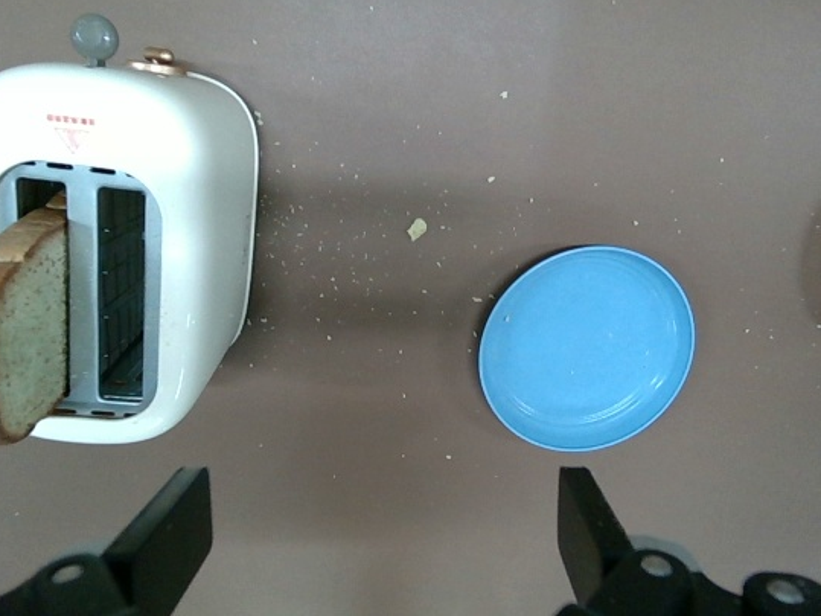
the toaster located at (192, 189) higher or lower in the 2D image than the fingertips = higher
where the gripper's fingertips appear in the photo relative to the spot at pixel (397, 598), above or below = above
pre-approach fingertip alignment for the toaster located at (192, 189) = 11.8 cm to the left, 8.5 cm up
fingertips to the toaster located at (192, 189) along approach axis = 17.0 cm
